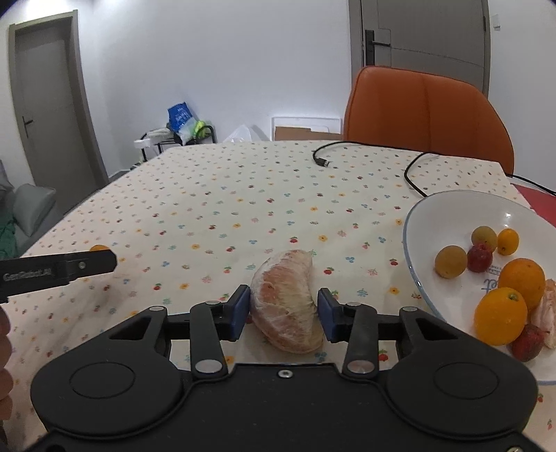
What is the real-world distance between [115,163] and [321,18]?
2.451 m

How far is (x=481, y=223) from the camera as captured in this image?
0.673ft

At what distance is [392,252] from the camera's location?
214mm

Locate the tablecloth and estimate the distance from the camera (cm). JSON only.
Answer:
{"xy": [209, 209], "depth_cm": 29.7}

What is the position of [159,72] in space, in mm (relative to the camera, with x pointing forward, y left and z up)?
(1643, 1026, 1280)

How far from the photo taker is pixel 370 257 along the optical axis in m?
0.210

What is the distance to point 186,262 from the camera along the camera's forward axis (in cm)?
22.1

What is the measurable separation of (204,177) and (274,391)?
1.197 feet

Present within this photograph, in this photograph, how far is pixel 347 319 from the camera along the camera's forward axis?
94 millimetres

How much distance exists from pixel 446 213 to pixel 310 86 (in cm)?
155.8

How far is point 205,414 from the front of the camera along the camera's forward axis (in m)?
0.041

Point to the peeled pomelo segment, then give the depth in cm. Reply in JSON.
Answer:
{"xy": [286, 301], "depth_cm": 12.4}

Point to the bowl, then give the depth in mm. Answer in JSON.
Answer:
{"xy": [417, 278], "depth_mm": 135}

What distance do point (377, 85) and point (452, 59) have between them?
3.997ft

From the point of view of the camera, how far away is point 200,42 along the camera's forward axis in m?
1.441

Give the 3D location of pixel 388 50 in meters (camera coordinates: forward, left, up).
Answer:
(1.181, -0.609, 1.064)

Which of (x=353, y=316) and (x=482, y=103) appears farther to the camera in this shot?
(x=482, y=103)

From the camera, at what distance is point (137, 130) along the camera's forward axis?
203.8 cm

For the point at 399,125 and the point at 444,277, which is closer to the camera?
the point at 444,277

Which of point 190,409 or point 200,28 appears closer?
point 190,409
